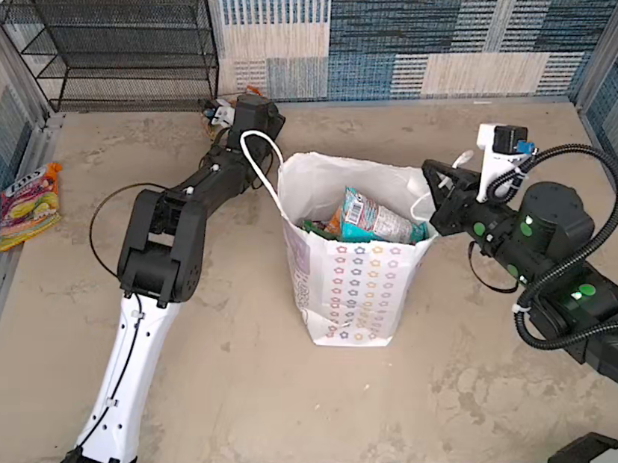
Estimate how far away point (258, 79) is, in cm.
123.0
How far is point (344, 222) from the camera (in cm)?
81.0
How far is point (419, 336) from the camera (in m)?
0.92
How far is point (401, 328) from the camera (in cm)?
91.0
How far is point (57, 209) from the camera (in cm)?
104.0
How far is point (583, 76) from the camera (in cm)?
123.9
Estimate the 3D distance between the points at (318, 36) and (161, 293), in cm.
66.2
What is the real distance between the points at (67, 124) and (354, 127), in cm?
61.0
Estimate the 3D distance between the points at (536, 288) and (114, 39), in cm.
91.6
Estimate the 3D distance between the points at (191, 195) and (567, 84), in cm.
93.4
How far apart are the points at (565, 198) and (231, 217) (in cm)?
60.2
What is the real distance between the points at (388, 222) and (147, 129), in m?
0.60
